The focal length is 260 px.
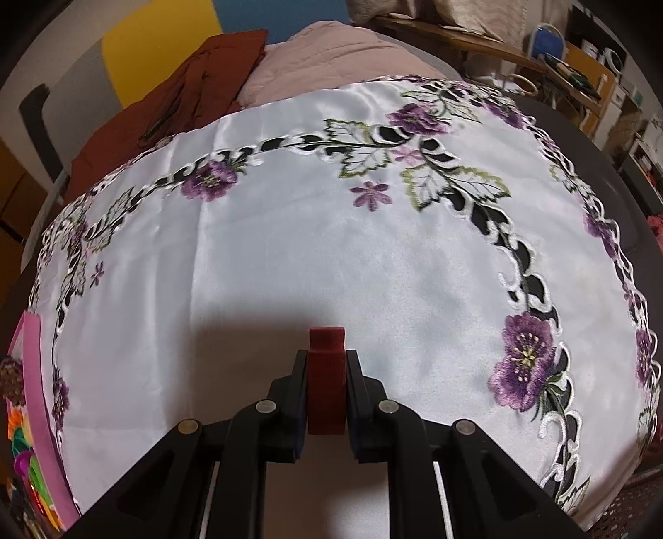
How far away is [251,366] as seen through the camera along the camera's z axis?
0.438ft

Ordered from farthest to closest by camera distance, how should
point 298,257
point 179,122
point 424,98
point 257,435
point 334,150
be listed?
1. point 179,122
2. point 424,98
3. point 334,150
4. point 298,257
5. point 257,435

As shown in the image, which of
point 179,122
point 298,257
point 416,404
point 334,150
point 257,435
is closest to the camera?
point 257,435

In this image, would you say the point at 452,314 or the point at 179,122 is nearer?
the point at 452,314

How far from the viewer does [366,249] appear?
15.5 cm

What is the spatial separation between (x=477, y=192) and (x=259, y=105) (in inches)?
14.74

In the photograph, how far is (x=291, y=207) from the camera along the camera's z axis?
0.572 feet

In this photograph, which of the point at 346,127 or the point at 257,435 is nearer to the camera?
the point at 257,435

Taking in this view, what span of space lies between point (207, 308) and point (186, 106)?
46.2 cm

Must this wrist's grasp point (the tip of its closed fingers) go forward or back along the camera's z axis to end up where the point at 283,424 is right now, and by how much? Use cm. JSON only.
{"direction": "back", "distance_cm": 5.9}

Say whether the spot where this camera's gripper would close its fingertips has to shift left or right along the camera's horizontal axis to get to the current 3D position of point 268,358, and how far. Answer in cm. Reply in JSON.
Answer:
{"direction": "left", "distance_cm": 3.3}

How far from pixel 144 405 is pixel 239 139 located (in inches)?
10.05

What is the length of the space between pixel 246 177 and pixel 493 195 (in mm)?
205

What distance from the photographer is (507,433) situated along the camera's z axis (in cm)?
9.8

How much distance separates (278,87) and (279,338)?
414 mm

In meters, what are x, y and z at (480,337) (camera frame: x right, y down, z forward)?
(0.088, 0.027, 0.124)

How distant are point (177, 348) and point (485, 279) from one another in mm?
200

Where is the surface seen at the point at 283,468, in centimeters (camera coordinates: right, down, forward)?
(-2.2, 9.3, 10.9)

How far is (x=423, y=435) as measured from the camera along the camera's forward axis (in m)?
0.061

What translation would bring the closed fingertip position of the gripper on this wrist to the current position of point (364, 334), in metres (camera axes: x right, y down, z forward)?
(0.020, -0.012, 0.005)

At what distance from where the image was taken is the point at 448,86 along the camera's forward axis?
0.778 feet

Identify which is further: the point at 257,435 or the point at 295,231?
the point at 295,231

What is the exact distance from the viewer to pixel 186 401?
12.7 centimetres

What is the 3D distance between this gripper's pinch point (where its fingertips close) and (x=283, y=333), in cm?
3.0

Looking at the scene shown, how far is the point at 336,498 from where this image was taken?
99 millimetres

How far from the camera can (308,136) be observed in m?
0.208

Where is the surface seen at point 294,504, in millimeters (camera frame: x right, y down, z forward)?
(-17, 113, 99)
